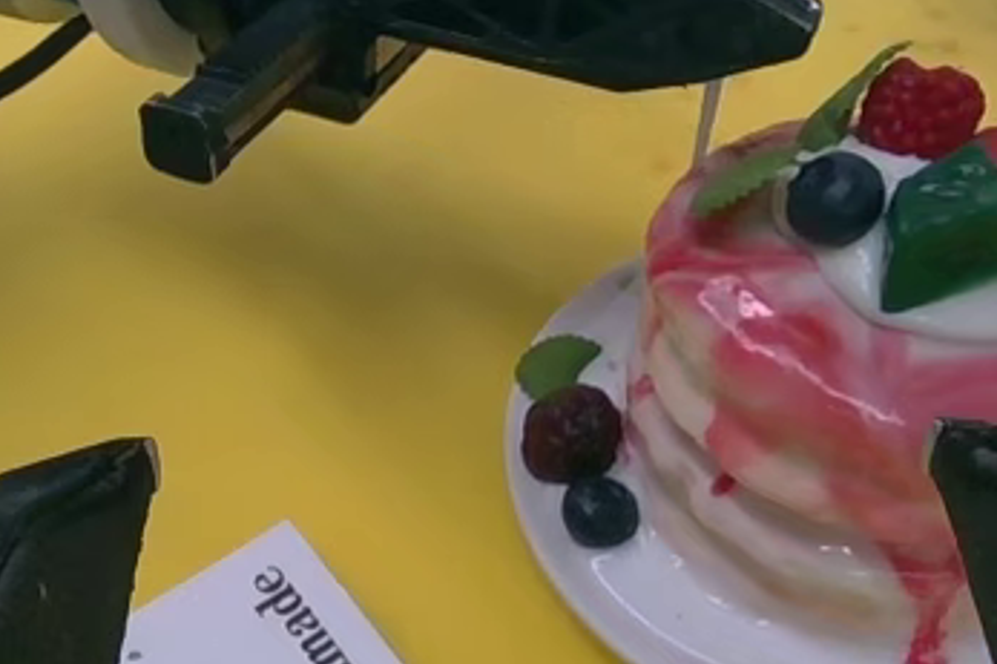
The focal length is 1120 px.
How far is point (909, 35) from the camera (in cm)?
33.7
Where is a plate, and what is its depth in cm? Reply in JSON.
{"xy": [702, 633], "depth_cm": 19.6}
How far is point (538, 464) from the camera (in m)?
0.218
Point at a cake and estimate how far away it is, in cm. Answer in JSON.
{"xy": [874, 268], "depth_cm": 16.7}
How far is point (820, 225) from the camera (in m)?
0.171
